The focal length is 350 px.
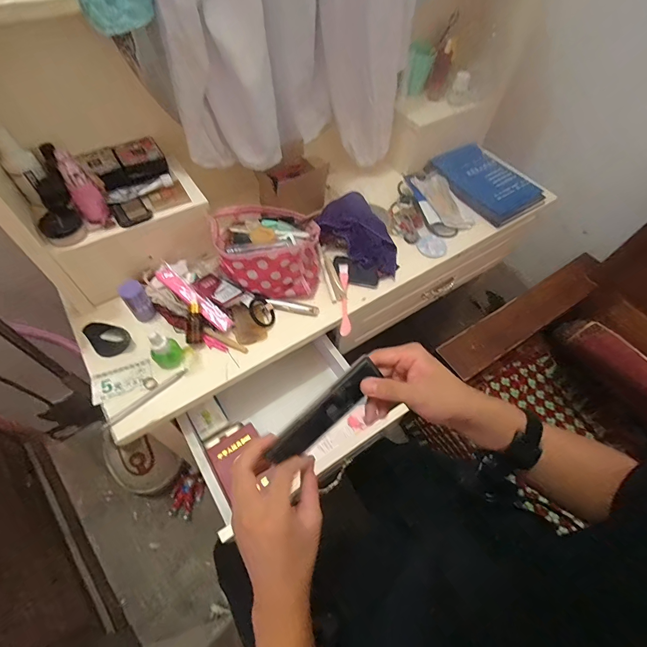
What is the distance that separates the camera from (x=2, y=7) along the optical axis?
0.366 metres

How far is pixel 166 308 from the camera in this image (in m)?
0.619

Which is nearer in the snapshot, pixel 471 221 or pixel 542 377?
pixel 471 221

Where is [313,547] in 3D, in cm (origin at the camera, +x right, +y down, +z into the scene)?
(-0.9, 21.0, 33.1)

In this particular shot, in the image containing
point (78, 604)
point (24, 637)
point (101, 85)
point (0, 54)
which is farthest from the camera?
point (78, 604)

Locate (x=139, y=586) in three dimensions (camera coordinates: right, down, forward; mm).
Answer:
(-531, 759, 1020)

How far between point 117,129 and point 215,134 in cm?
15.8

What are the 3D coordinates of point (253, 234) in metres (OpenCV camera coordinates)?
(-0.123, -0.156, 0.619)

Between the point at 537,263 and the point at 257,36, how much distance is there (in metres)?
1.179

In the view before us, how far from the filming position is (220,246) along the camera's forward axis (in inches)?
23.13

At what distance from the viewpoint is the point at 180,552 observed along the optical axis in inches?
42.02

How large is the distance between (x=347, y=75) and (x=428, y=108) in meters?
0.239

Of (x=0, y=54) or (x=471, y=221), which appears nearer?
(x=0, y=54)

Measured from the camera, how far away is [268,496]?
1.047 feet

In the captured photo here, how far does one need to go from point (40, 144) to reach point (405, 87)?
70.3 cm

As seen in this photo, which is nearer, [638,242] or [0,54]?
[0,54]

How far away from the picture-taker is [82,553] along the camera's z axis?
99.5 cm

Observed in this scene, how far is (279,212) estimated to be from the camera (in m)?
0.679

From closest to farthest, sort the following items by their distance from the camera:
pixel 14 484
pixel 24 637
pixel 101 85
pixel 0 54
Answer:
pixel 0 54
pixel 101 85
pixel 24 637
pixel 14 484

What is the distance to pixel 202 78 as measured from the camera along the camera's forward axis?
0.505 m

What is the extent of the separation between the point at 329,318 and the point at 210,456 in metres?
0.322

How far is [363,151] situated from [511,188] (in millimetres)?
357

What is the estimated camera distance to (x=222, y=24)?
18.41 inches
